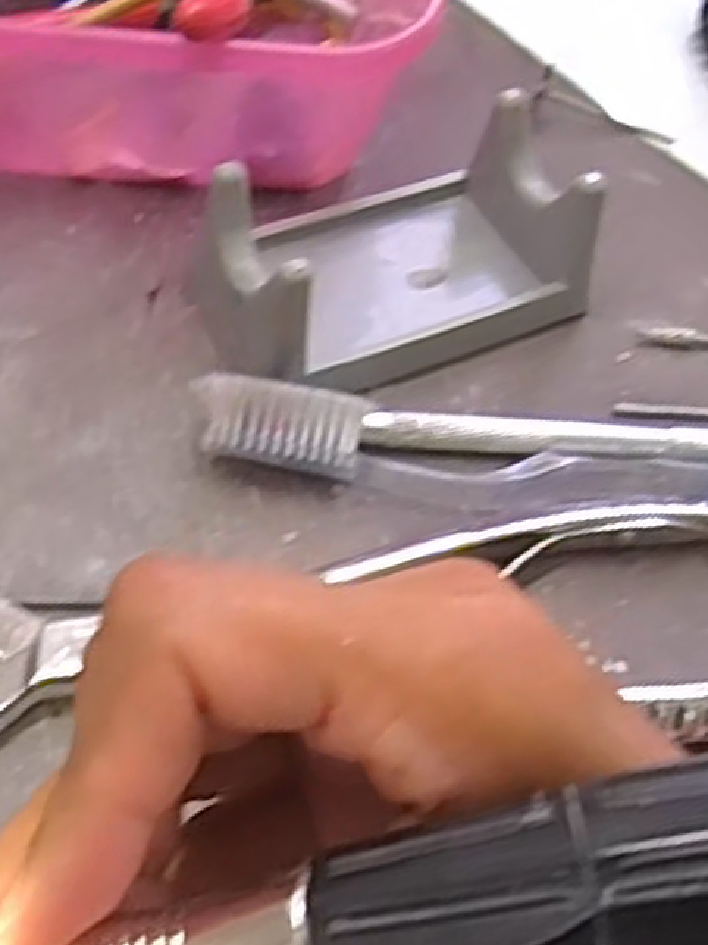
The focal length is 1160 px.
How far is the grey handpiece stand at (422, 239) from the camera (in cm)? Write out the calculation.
Endpoints: (194, 301), (605, 193)
True size: about 10.9 cm
Size in pixels = sqrt((605 - 194)^2 + (301 - 193)^2) = 425 px
Depth = focal length * true size / size in pixels = 1160 * 10.9 / 425 = 29.8 cm
